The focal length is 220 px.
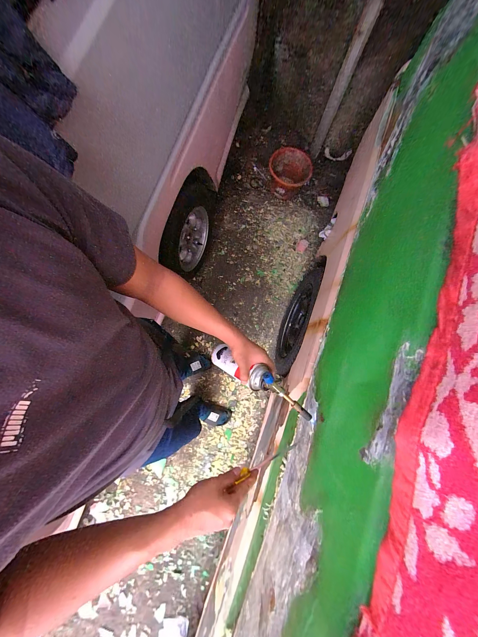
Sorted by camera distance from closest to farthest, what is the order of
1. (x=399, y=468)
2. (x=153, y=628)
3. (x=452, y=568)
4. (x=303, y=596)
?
(x=452, y=568), (x=399, y=468), (x=303, y=596), (x=153, y=628)

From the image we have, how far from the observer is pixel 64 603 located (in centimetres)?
24.8

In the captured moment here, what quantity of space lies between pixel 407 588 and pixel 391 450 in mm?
118

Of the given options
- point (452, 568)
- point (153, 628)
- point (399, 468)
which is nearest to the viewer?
point (452, 568)

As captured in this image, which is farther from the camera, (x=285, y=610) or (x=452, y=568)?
(x=285, y=610)

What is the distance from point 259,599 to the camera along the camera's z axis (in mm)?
457

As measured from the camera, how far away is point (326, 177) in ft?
5.014

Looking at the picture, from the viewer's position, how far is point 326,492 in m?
0.366

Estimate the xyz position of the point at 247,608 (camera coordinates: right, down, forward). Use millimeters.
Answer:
(19, 649, 485)

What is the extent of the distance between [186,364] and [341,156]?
1680 mm

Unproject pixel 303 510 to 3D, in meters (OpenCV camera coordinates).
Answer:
(0.120, 0.354, 0.400)

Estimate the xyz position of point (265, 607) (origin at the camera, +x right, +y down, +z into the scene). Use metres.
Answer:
(0.051, 0.559, 0.419)

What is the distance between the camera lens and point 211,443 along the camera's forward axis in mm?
1211

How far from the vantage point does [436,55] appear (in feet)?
1.636

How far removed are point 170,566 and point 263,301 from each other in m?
1.482

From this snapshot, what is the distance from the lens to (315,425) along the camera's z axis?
47.1 centimetres

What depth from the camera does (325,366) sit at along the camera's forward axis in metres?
0.524

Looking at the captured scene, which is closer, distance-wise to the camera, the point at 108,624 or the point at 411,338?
the point at 411,338

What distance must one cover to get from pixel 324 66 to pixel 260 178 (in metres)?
0.566

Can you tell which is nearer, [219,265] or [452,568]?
[452,568]

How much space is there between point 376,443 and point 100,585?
1.284ft

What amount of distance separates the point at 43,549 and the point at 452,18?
119.1 centimetres

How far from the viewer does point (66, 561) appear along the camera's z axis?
10.69 inches
